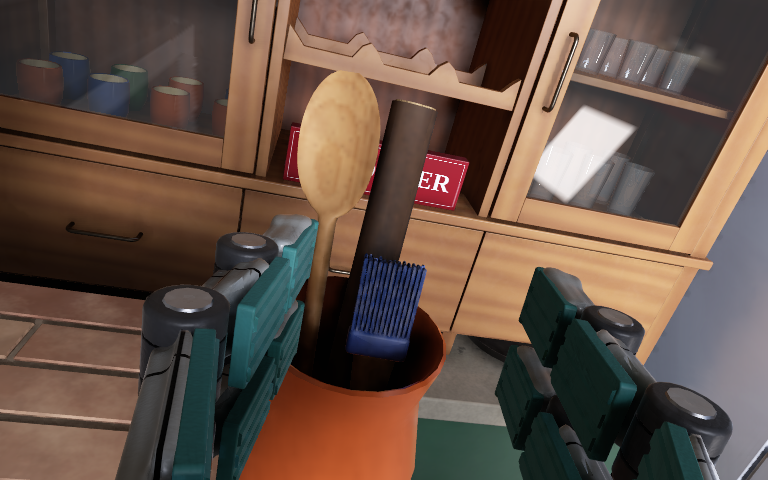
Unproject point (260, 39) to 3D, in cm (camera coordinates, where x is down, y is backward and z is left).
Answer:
(-32.9, -83.0, 20.3)

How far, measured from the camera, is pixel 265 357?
0.13 metres

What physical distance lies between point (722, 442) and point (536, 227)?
3.272 feet

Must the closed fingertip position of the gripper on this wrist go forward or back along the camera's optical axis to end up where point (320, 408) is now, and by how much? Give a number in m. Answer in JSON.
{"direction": "forward", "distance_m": 0.096}

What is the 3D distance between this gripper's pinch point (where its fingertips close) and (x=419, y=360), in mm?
162

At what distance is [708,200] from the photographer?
41.54 inches

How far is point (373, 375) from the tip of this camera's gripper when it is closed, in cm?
15.9

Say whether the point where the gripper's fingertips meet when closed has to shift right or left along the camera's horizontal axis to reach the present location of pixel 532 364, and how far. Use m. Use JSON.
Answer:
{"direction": "right", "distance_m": 0.037}

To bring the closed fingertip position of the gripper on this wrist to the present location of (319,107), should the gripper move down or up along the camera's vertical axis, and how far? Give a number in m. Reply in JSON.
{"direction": "up", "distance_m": 0.105}

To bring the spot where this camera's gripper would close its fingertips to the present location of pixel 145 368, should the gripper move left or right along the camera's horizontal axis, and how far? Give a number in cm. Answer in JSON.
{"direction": "left", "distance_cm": 5.0}

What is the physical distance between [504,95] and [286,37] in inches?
15.80

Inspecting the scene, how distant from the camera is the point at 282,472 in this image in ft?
0.86

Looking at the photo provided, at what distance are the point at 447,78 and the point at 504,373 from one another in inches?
32.11

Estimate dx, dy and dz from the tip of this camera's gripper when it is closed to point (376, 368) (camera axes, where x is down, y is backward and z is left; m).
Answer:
(0.047, -0.149, 0.012)

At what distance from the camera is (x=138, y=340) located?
47.4cm

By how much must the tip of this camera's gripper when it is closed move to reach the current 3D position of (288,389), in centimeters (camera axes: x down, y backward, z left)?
(4.5, -10.0, 5.4)

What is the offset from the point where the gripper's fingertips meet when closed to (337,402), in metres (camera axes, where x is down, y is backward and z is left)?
(0.048, -0.092, 0.030)

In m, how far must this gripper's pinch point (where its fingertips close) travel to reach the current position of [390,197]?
0.15

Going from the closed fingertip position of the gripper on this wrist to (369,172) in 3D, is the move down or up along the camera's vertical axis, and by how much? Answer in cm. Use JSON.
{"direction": "up", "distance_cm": 6.7}

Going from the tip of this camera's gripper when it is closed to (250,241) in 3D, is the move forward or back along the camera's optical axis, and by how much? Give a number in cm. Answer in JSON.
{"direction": "back", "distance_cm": 2.2}
